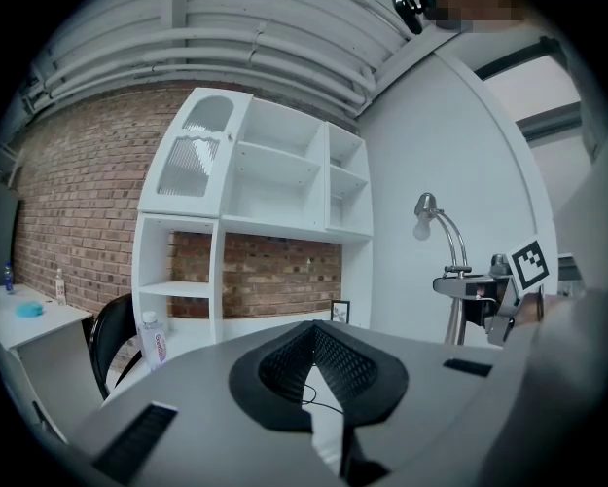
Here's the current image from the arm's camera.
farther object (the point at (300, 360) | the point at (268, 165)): The point at (268, 165).
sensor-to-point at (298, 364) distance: 8 centimeters.
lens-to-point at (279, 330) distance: 9 centimeters.
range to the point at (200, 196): 42 centimeters.
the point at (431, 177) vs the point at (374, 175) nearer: The point at (431, 177).
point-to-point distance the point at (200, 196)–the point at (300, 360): 53 centimeters.
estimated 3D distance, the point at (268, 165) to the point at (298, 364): 74 centimeters.
